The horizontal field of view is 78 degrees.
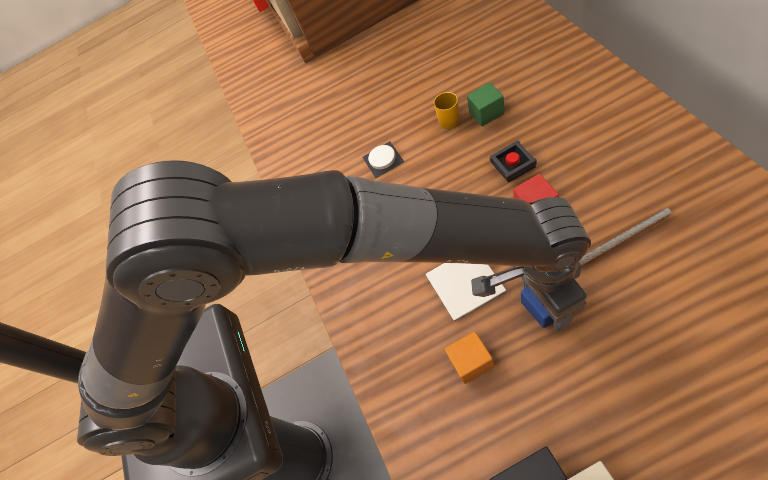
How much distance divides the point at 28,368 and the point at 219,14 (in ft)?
3.64

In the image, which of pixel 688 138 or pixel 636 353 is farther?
pixel 688 138

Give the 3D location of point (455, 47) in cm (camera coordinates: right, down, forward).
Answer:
(16.4, -44.1, 109.4)

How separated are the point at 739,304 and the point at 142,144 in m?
2.69

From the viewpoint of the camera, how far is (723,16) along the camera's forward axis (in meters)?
1.25

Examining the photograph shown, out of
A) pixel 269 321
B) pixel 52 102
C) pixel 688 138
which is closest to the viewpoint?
pixel 688 138

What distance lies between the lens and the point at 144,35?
3106mm

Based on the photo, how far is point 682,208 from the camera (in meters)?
0.78

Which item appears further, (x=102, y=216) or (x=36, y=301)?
(x=102, y=216)

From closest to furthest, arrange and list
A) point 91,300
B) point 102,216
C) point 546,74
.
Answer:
point 546,74 → point 91,300 → point 102,216

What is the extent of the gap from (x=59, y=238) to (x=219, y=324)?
6.447ft

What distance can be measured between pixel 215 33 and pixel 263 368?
1139 millimetres

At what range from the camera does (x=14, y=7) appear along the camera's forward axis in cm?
311.8

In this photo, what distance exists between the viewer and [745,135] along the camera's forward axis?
1.38 metres

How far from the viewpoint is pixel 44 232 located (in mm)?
2441

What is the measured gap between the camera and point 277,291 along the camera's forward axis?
6.257 feet

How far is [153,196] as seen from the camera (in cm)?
35.8

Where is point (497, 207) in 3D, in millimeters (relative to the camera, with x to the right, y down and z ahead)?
(115, -33, 485)

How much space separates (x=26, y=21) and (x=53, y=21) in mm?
154

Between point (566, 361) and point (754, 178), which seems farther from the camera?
point (754, 178)

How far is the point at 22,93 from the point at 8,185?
0.84 metres

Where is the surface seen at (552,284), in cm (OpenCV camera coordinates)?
(21.5, 5.7, 60.8)

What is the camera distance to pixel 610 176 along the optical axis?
839 mm
